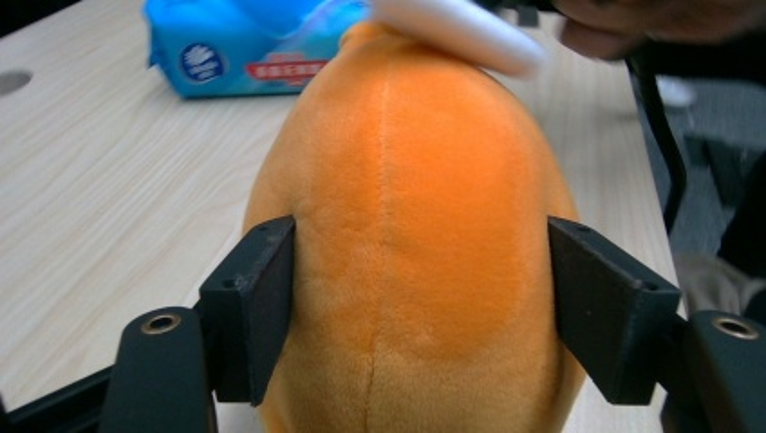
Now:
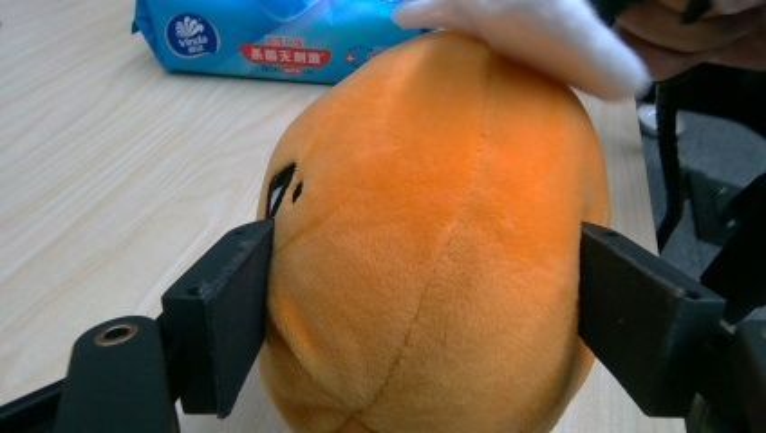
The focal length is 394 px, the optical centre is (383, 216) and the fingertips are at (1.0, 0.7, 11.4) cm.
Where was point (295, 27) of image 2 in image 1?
[295, 43]
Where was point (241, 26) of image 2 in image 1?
[245, 47]
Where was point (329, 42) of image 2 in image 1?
[326, 52]
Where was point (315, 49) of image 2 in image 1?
[314, 61]
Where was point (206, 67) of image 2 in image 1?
[218, 90]
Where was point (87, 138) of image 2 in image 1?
[120, 165]
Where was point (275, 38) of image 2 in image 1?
[277, 55]
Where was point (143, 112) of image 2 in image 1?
[165, 137]
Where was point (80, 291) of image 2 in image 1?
[129, 298]
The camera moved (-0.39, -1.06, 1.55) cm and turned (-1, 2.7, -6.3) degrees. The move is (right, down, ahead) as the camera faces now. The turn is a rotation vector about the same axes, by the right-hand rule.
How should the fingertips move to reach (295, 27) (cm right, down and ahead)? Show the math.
Match in image 1: (295, 43)
Lens distortion: small
Corrected for the turn = (295, 43) rotated by (1, -2.7, 6.3) degrees = (295, 23)
Disparity in y = 23 - 27 = -4 px, too small to triangulate
Depth by eye ≈ 25.5 cm
Right of the camera = (x - centre x) · depth / focal length = (295 - 383) · 25.5 / 394 = -5.7 cm
Down from the camera = (y - centre y) · depth / focal length = (27 - 216) · 25.5 / 394 = -12.2 cm
Offset = (right, down, depth) - fingertips = (-5.7, -12.2, 25.5) - (1.0, 0.7, 11.4) = (-6.7, -12.9, 14.1) cm
Would closing now pinch that exact spot? no
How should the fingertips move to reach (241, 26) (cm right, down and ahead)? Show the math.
Match in image 1: (245, 47)
Lens distortion: small
Corrected for the turn = (245, 47) rotated by (1, -2.7, 6.3) degrees = (243, 20)
Disparity in y = 20 - 26 = -6 px, too small to triangulate
Depth by eye ≈ 25.5 cm
Right of the camera ≈ -9.3 cm
Down from the camera ≈ -12.5 cm
Offset = (right, down, depth) - fingertips = (-9.3, -12.5, 25.5) - (1.0, 0.7, 11.4) = (-10.3, -13.2, 14.1) cm
Would closing now pinch that exact spot? no
